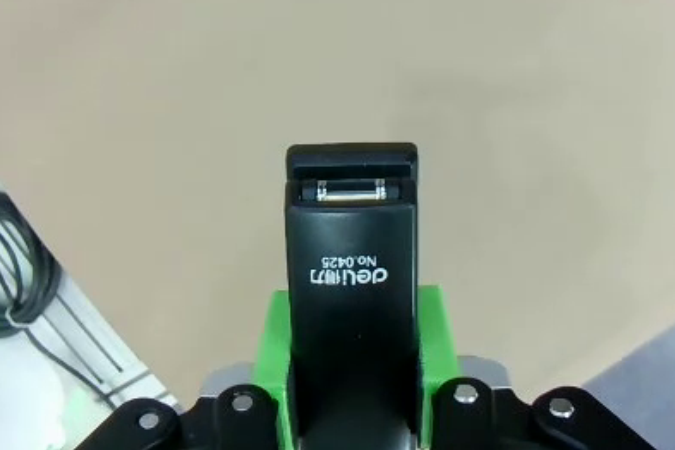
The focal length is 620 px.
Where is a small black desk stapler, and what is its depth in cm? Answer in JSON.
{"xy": [351, 297], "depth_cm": 11.9}
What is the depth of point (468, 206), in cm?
40.9
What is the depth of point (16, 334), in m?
0.55
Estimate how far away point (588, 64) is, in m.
0.39
